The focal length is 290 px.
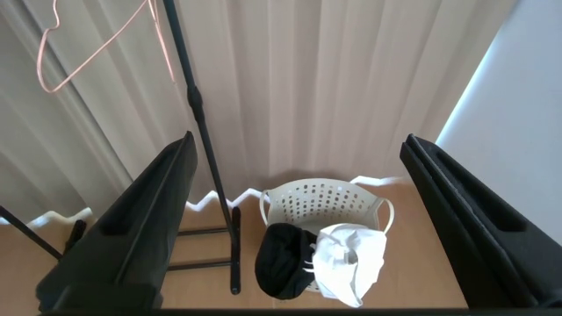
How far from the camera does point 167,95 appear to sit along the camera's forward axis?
1.001 metres

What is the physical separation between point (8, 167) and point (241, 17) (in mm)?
1073

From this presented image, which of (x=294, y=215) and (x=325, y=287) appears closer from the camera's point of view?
(x=325, y=287)

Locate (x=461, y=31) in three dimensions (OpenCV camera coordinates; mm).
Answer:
(607, -434, 945)

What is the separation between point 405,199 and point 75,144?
1548mm

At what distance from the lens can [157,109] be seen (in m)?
1.016

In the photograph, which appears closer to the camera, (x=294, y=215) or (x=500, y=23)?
(x=500, y=23)

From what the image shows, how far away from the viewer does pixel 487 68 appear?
41.28 inches

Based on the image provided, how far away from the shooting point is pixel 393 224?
55.66 inches

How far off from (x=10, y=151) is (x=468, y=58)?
68.33 inches

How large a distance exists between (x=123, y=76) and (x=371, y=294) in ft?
4.074

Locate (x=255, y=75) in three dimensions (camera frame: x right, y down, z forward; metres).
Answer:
(-0.089, -0.289, 0.976)

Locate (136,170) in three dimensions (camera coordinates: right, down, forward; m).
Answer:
(-0.615, 0.047, 1.199)

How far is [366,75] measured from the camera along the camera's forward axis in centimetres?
103.5

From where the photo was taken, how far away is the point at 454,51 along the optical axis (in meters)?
1.003

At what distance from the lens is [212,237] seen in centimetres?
136.2

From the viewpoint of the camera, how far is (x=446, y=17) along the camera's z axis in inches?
35.51

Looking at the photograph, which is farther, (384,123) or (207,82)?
(384,123)

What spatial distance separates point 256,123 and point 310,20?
436 mm

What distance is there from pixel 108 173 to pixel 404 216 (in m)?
1.391

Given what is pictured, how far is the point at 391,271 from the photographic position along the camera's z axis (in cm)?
124.5
